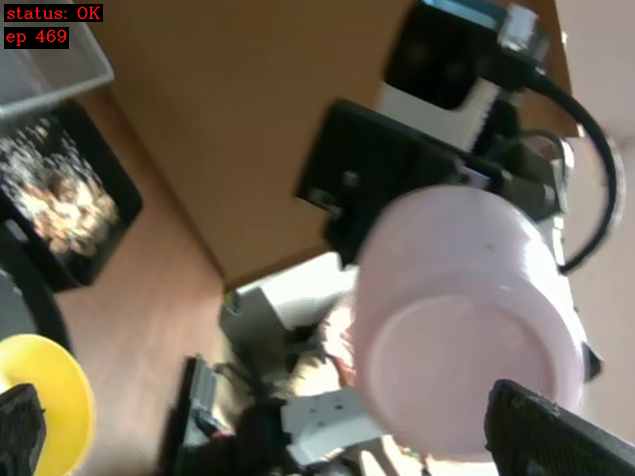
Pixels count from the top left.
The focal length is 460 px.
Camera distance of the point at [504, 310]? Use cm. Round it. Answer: about 12 cm
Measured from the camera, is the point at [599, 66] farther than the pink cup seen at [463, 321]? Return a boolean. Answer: true
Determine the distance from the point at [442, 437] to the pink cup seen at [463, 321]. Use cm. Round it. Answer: about 3 cm
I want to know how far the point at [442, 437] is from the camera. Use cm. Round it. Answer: about 13 cm
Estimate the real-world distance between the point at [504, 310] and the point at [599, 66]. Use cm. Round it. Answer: about 293 cm
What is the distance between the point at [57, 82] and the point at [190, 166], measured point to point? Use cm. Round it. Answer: about 32 cm
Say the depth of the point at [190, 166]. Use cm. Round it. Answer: about 91 cm
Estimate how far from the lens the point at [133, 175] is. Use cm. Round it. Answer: about 79 cm
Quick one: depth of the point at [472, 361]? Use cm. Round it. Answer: about 13 cm
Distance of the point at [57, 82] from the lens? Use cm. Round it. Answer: about 63 cm
